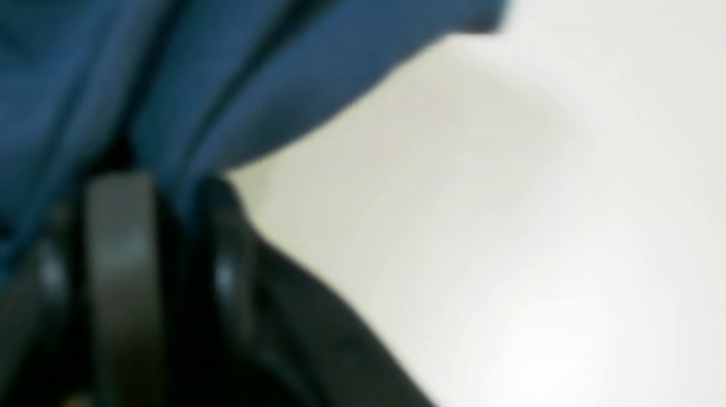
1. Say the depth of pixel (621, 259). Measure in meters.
~0.202 m
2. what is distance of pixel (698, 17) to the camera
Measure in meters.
~0.204 m
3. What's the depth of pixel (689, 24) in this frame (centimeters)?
~20.4 cm
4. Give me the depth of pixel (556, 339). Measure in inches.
~7.8 in
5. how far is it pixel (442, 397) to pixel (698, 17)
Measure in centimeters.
~10.4 cm
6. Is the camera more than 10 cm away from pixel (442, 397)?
yes
